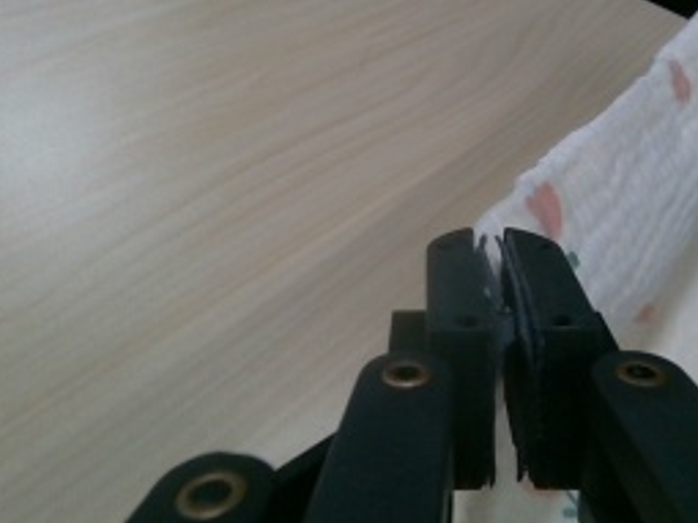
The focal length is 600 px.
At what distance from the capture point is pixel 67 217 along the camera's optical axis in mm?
257

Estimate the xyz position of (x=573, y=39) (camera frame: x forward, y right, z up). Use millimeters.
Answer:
(429, 171, 170)

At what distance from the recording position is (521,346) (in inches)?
3.23

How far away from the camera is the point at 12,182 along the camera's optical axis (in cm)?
26.7

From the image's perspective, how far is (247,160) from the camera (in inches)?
11.55

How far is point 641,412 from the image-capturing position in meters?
0.060

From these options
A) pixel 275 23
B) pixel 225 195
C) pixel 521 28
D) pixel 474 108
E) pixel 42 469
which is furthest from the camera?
pixel 521 28

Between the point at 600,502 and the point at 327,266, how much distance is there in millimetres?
189

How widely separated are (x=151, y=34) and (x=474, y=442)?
0.348 meters

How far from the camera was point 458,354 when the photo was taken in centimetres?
7.6

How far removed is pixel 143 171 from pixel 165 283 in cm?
6.7

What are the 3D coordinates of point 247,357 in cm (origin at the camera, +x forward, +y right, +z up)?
(22.1, -3.5, -3.4)

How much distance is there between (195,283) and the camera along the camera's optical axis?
240 mm

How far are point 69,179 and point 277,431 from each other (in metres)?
0.150

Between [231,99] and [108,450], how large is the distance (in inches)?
7.63

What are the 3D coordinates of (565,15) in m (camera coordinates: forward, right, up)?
(0.458, 0.176, 0.201)

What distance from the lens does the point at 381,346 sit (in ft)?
0.746

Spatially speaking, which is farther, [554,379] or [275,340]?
[275,340]

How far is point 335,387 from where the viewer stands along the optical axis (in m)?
0.215

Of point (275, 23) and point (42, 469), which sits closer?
point (42, 469)

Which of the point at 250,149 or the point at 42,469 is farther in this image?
the point at 250,149

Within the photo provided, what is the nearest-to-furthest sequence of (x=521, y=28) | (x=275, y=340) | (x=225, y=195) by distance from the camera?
(x=275, y=340) < (x=225, y=195) < (x=521, y=28)

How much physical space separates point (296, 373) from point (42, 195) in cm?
13.5
